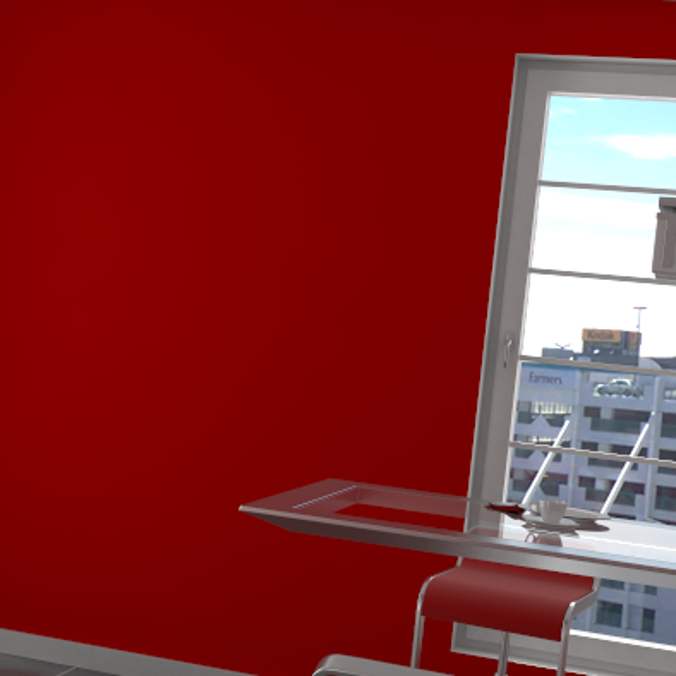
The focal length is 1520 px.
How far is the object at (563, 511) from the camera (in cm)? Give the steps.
Edges: (505, 510), (605, 515)
Actual span ≈ 23.8 cm
Apparent span = √((605 - 505)² + (515 - 510)²) = 100 px
Distance = focal length × actual span / apparent span = 1520 × 23.8 / 100 = 361.8 cm
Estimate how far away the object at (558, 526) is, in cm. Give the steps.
Edges: (522, 518), (579, 527)
Actual span ≈ 12.8 cm
Apparent span = √((579 - 522)² + (527 - 518)²) = 58 px
Distance = focal length × actual span / apparent span = 1520 × 12.8 / 58 = 335.4 cm
